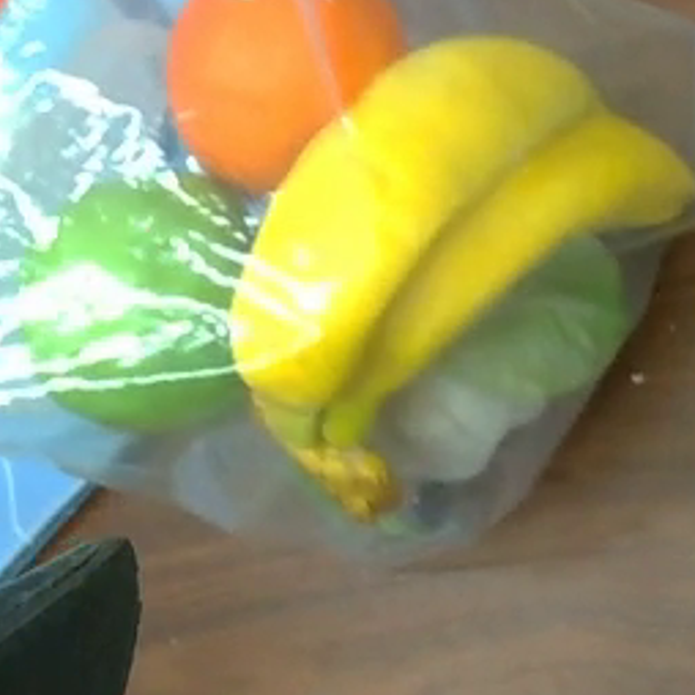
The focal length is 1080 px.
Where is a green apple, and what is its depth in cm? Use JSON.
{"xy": [129, 291], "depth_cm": 28.6}
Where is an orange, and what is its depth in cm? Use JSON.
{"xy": [285, 31], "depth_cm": 27.7}
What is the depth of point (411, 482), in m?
0.33
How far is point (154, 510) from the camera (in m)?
0.46
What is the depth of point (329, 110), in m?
0.28
